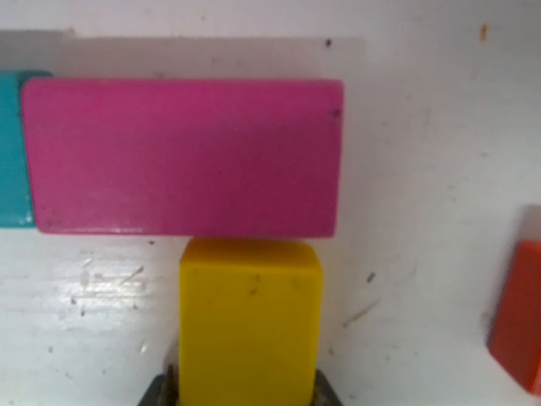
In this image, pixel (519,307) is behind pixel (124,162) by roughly 2.6 centimeters.
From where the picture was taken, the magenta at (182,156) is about 6.7 centimeters away.
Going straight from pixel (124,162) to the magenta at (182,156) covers 1.1 centimeters.
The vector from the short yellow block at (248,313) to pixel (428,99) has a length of 5.8 centimeters.
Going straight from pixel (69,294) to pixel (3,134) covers 4.3 centimeters.
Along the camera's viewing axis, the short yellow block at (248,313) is 7.5 centimeters out.
